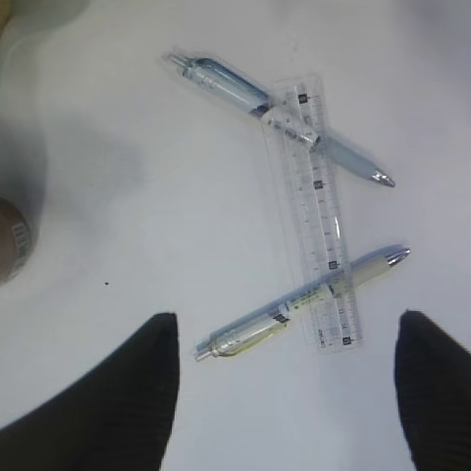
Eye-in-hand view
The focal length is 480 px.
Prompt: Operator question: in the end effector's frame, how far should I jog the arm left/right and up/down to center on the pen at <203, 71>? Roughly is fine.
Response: 5 cm left and 5 cm up

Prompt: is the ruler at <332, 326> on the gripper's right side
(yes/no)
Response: Yes

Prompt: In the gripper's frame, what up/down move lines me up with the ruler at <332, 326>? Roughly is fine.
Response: 10 cm down

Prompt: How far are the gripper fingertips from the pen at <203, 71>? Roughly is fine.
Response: Around 19 cm

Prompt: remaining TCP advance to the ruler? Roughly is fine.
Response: Around 16 cm

